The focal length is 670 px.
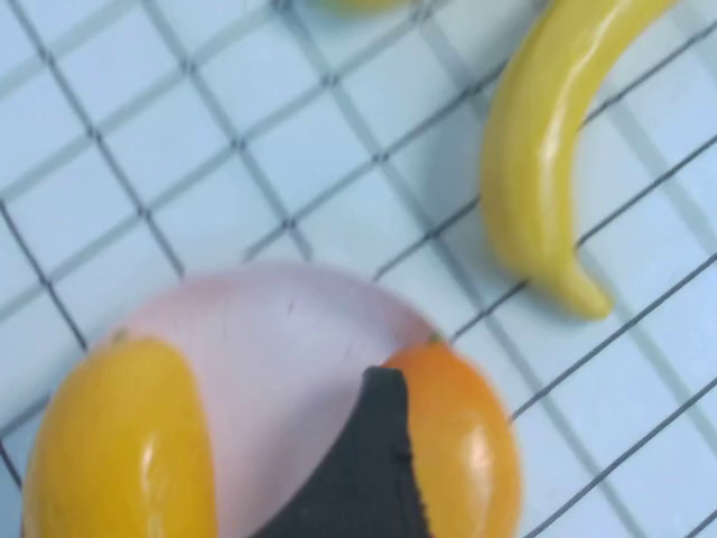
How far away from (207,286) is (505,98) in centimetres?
13.9

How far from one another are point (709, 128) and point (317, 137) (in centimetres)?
16.8

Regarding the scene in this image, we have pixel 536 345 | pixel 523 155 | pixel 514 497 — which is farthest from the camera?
pixel 536 345

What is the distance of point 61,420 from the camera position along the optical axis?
221mm

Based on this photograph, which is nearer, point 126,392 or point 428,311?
point 126,392

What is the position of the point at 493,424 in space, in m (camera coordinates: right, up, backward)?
(0.045, -0.048, -0.221)

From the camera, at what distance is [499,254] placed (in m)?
0.274

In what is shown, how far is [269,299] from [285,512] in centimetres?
21.8

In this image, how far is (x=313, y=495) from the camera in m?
0.072

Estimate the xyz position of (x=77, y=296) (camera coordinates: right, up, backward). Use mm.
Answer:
(-117, -8, -288)

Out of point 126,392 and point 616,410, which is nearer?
point 126,392

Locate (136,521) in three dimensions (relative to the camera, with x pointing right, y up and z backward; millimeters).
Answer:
(-69, -77, -215)

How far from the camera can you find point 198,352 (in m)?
0.282

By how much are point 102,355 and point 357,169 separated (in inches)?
5.10

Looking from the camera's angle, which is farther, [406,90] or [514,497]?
[406,90]

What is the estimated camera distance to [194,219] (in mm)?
292

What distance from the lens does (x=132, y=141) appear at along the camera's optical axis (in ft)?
0.975

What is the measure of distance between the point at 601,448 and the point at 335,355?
4.46 inches

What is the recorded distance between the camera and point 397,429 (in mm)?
88

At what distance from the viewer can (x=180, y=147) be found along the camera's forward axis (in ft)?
0.973

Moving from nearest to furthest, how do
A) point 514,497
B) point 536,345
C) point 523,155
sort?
point 514,497 → point 523,155 → point 536,345

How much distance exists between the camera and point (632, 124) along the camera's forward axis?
0.292 meters

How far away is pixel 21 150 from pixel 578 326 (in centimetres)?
25.0
